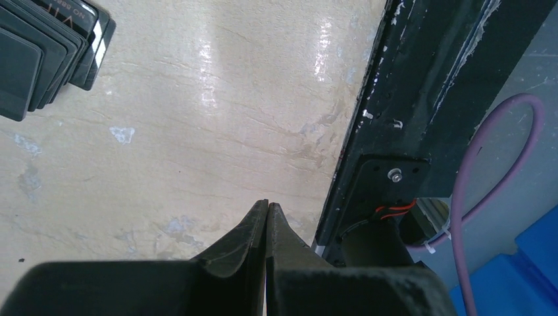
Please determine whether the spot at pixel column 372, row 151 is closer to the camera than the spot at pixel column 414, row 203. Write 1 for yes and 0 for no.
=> 1
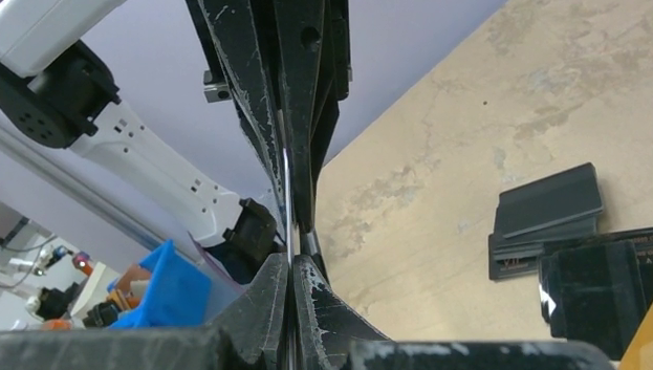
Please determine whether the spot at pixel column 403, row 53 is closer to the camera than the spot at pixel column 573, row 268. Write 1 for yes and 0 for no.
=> 0
